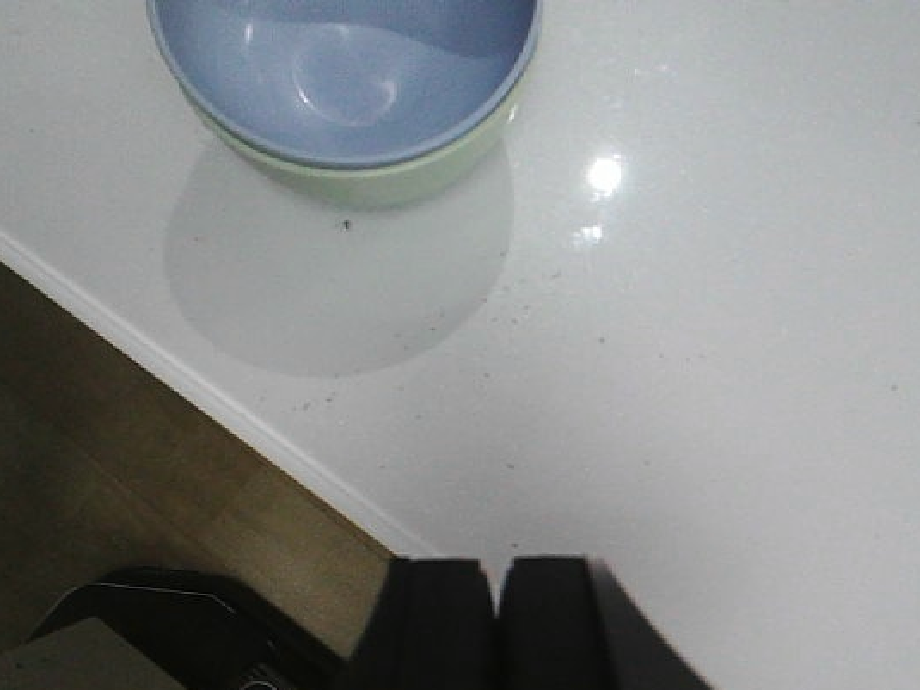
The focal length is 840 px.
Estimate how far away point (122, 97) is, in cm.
36.8
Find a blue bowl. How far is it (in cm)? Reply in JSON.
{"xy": [327, 85], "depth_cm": 35.3}
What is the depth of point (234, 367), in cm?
32.8
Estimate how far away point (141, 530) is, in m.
1.088
